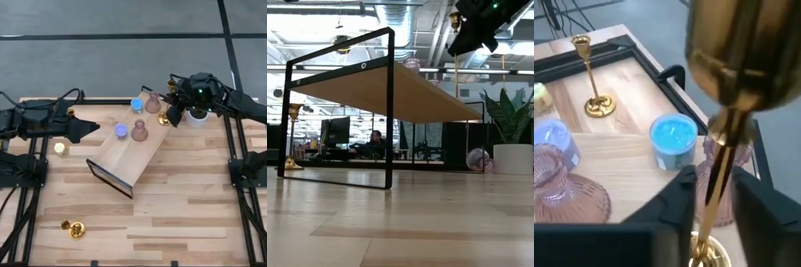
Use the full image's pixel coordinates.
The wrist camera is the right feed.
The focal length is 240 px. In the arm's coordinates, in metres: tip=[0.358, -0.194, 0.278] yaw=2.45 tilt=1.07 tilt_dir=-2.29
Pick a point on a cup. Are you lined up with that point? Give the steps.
Cup: pixel (757, 44)
Spot straight below the gripper: (714, 175)
Offset right in the picture ≈ 0.003 m
Offset up in the picture ≈ 0.000 m
Picture right, in the arm's axes = (cos(yaw), sin(yaw)) = (cos(2.45), sin(2.45)) = (-0.770, 0.638)
Picture up, in the arm's axes = (-sin(yaw), cos(yaw)) = (-0.638, -0.770)
Move = offset right × picture right + offset up × picture up = 0.003 × (-0.770, 0.638) + 0.000 × (-0.638, -0.770) = (-0.002, 0.002) m
Target = tip + move = (0.358, -0.194) + (-0.002, 0.002) = (0.356, -0.192) m
Distance to move = √((-0.002)² + 0.002²) = 0.003 m
Lined up (within 0.02 m)? 0.003 < 0.02, so yes
